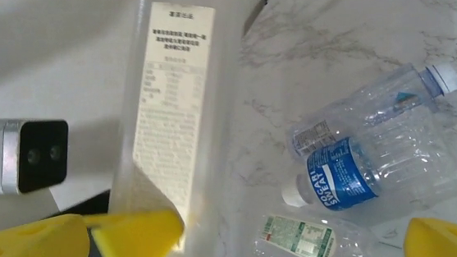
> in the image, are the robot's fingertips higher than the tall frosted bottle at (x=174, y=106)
no
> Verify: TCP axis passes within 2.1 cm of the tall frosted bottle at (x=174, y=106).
no
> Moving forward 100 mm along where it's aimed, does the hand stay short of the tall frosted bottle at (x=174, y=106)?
no
